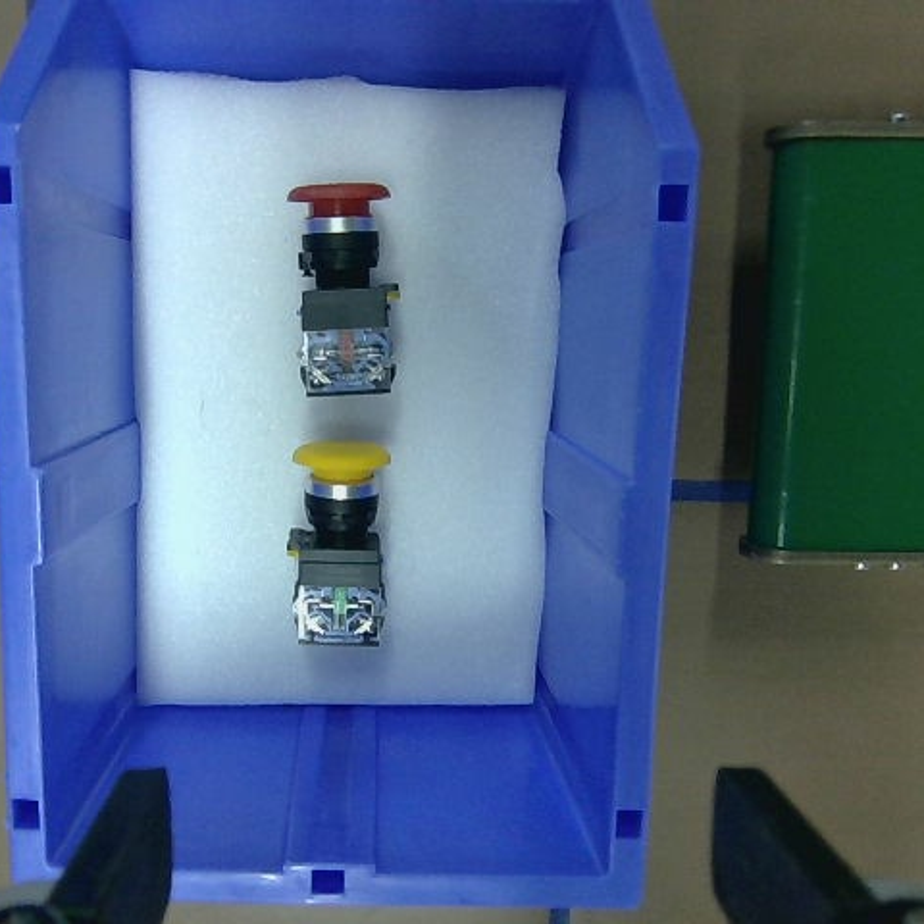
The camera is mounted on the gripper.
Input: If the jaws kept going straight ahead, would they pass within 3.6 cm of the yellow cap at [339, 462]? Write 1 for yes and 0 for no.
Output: 0
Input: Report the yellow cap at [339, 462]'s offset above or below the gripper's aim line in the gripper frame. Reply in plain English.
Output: The up/down move of the end effector in its own frame that lines it up with the yellow cap at [339, 462] is 3.8 cm up.
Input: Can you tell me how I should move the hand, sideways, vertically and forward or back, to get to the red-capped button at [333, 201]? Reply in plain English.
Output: Seen from the gripper's frame, the fingertips reach the red-capped button at [333, 201] by moving 3.1 cm to the left, 13.4 cm up and 17.7 cm forward.
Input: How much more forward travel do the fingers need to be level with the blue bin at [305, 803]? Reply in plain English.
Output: The blue bin at [305, 803] lies ahead of the gripper tips, along the gripper axis, by 15.1 cm.
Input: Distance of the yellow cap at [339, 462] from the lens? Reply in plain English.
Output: The z-distance from the camera to the yellow cap at [339, 462] is 34.0 cm.
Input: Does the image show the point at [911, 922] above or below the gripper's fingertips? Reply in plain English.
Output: In the image, the point at [911, 922] is below the gripper's fingertips.
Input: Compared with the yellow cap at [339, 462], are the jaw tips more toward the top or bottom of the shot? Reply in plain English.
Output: The jaw tips are nearer the bottom of the shot than the yellow cap at [339, 462].
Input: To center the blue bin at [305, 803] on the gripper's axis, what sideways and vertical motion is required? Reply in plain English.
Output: In the gripper's own frame, pointing the fingers straight at the blue bin at [305, 803] calls for a shift of 4.1 cm to the left and 8.1 cm down.
